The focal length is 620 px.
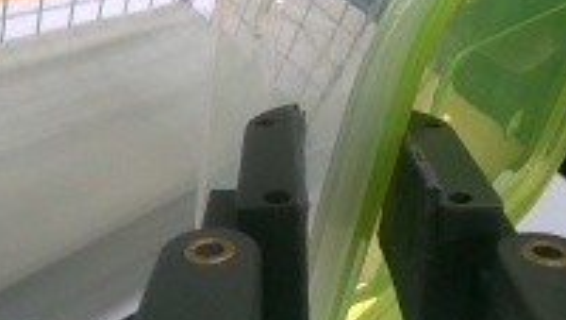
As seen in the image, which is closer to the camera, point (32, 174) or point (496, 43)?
point (496, 43)

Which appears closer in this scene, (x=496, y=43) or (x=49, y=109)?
(x=496, y=43)

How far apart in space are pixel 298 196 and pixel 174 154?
32.1 cm

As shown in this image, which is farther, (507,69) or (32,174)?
(32,174)

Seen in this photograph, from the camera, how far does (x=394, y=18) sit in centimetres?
9.4

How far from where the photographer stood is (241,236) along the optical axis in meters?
0.08

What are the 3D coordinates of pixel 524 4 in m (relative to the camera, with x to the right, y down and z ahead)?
(0.068, -0.044, 0.172)

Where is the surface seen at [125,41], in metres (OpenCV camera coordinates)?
(-0.114, -0.086, 0.453)

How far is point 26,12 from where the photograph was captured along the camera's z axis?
1.439ft

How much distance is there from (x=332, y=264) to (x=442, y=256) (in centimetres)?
3.0

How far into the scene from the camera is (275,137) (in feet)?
0.34

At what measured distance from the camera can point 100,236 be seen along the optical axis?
0.34 meters

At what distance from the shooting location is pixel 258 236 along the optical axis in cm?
8.2

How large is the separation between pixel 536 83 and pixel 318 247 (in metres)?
0.12

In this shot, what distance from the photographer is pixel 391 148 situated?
3.93 inches

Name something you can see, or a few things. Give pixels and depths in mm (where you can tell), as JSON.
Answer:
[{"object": "translucent green lid", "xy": [507, 49], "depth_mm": 182}, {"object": "clear container", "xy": [326, 21]}]

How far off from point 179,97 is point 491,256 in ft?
1.21

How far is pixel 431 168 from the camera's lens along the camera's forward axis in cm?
9.0
